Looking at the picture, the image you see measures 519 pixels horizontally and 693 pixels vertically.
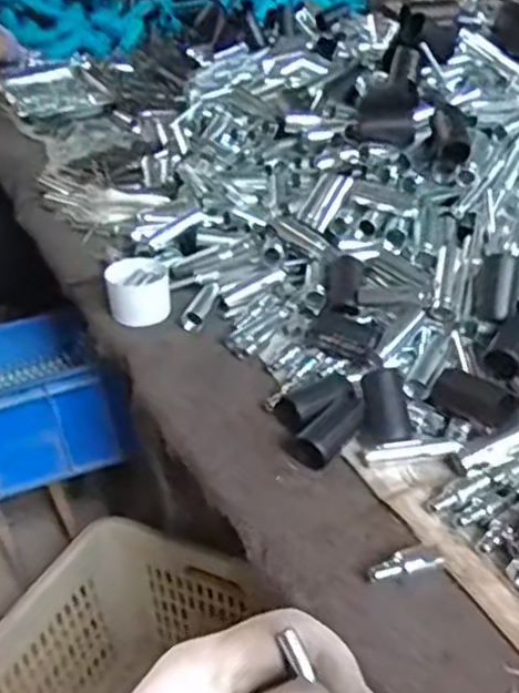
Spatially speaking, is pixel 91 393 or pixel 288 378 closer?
pixel 288 378

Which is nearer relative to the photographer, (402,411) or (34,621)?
(402,411)

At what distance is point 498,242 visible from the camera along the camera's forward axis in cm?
71.6

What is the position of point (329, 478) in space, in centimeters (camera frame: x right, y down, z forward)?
(5.7, 10.6, 57.9)

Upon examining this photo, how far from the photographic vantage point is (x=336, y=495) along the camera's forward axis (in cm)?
56.8

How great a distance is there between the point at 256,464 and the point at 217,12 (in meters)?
1.185

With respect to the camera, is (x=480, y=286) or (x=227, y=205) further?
(x=227, y=205)

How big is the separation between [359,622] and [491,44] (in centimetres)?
67.9

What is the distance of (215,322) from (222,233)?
0.494 ft

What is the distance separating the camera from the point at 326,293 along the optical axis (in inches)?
29.20

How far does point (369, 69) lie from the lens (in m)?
0.911

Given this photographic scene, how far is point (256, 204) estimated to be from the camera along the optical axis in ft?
3.065

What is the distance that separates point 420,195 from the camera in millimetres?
796

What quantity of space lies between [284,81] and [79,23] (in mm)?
983

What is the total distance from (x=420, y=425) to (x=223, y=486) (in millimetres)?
177

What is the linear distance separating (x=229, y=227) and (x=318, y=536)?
464 mm

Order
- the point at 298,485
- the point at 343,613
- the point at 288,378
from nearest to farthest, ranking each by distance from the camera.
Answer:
the point at 343,613
the point at 298,485
the point at 288,378

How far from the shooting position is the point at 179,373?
2.315ft

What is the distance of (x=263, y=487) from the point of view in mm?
593

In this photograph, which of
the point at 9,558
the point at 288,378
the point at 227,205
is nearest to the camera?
the point at 288,378

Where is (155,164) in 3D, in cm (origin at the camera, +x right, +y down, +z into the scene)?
(-14.7, -25.6, 108.2)

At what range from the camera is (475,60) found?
0.858 meters

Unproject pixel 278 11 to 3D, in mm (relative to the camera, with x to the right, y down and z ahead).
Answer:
(38, -623, 1445)
